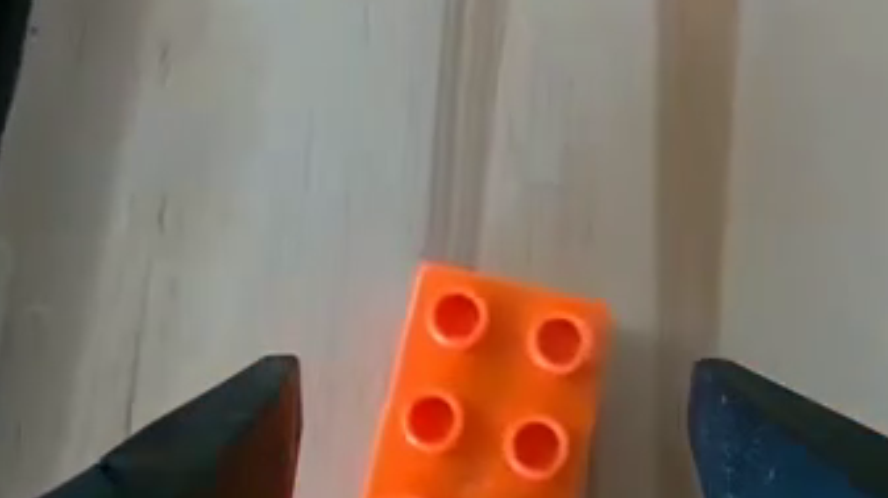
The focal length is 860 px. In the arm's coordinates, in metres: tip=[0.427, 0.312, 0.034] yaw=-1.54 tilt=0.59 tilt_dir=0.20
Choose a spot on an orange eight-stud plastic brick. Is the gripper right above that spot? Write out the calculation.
Orange eight-stud plastic brick: at (467, 483)
Where the gripper would land: (514, 408)
Offset right in the image ≈ -0.007 m
Offset up in the image ≈ -0.011 m
Image right, in the arm's axes = (cos(yaw), sin(yaw)) = (cos(-1.54), sin(-1.54)) = (0.031, -1.000)
Image up, in the arm's axes = (-sin(yaw), cos(yaw)) = (1.000, 0.031)
Move = offset right × image right + offset up × image up = -0.007 × (0.031, -1.000) + (-0.011) × (1.000, 0.031) = (-0.011, 0.007) m
New position = tip + move = (0.427, 0.312) + (-0.011, 0.007) = (0.416, 0.319) m
Distance to move = √((-0.011)² + 0.007²) = 0.013 m
Lined up (within 0.02 m)? 0.013 < 0.02, so yes
